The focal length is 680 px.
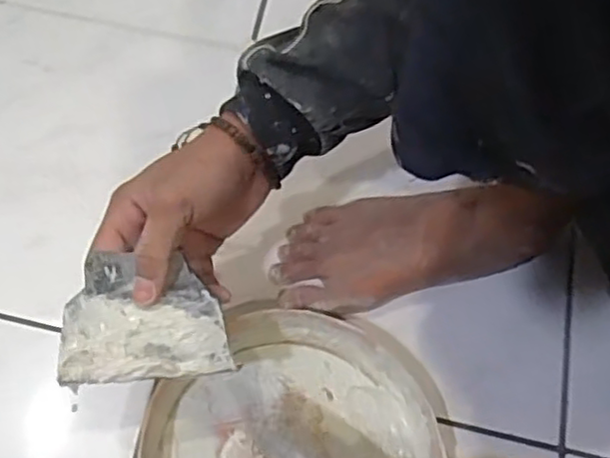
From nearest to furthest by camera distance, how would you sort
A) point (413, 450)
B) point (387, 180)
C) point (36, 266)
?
1. point (413, 450)
2. point (36, 266)
3. point (387, 180)

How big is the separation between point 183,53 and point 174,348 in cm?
33.9

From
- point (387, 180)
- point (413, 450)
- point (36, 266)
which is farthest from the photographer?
point (387, 180)

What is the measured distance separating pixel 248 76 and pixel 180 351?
171 millimetres

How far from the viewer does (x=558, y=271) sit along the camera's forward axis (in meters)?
0.563

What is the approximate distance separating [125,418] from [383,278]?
21.8 centimetres

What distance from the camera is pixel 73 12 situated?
64.5cm

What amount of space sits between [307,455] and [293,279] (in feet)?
0.445

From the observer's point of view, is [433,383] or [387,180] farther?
[387,180]

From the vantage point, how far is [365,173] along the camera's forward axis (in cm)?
61.3

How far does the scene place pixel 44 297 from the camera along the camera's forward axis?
51.2 cm

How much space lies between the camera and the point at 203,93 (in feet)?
2.053

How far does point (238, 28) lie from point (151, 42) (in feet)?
0.276

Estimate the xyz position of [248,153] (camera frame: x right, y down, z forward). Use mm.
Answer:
(-35, -45, 415)

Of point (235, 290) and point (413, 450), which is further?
point (235, 290)

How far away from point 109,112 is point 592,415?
0.465 meters

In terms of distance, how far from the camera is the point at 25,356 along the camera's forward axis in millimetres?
486

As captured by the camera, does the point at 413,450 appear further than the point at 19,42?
No

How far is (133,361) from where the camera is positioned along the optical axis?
0.395 metres

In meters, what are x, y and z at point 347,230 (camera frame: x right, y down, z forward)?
(0.033, 0.002, 0.552)

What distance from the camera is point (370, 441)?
49.1 cm

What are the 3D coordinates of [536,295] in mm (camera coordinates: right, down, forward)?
(179, 54, 559)

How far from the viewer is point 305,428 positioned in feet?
1.617
